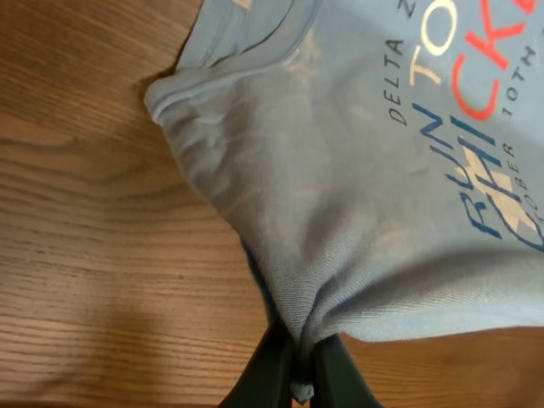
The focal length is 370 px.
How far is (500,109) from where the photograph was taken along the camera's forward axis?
308 millimetres

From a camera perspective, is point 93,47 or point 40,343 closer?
point 93,47

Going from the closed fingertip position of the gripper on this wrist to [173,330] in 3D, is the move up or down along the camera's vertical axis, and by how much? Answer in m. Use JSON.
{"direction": "down", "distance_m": 0.060}

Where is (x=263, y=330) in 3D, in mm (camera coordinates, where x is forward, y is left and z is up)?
(305, 6, -104)

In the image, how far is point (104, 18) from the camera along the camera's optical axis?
20.6 centimetres

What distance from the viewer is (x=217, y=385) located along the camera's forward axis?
0.308 m

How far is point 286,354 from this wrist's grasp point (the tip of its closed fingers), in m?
0.023

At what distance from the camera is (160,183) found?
0.243 metres

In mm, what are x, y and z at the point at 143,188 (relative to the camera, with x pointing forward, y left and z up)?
(241, 81, 10)

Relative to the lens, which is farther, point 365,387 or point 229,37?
point 229,37

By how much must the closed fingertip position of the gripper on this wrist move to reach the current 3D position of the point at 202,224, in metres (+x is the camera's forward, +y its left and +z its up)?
(0.166, 0.055, 0.019)

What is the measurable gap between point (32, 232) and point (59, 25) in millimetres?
118

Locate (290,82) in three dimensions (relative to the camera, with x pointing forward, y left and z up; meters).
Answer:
(0.236, -0.012, 0.078)

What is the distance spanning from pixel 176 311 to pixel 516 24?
0.354 m

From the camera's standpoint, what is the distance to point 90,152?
0.225 metres

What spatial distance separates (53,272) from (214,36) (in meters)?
0.176

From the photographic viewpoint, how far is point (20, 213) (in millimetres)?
225

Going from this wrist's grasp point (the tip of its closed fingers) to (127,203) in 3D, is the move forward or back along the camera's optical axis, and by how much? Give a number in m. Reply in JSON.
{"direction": "forward", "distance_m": 0.146}

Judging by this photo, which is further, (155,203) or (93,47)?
(155,203)

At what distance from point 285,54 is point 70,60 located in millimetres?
121

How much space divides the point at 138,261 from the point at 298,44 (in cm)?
17.7

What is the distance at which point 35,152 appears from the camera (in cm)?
21.7

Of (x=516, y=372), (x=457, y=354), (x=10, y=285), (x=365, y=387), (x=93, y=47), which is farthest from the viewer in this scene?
(x=516, y=372)

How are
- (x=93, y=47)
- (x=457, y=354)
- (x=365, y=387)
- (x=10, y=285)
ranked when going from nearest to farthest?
(x=365, y=387)
(x=93, y=47)
(x=10, y=285)
(x=457, y=354)

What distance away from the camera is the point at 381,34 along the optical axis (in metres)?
0.253

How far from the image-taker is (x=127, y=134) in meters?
0.228

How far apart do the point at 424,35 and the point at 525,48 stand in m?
0.110
